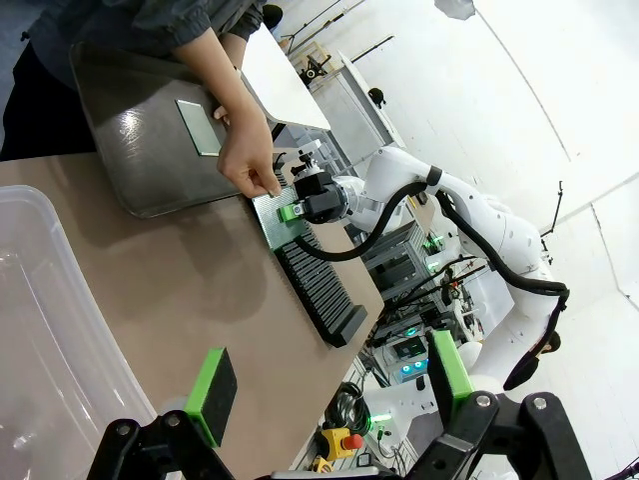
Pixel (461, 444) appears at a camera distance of 7.4 cm.
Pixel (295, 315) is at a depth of 74.1 cm.
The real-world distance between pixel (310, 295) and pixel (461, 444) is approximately 72.1 cm.
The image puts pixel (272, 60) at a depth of 140.6 cm.
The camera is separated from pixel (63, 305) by 30.9 cm.
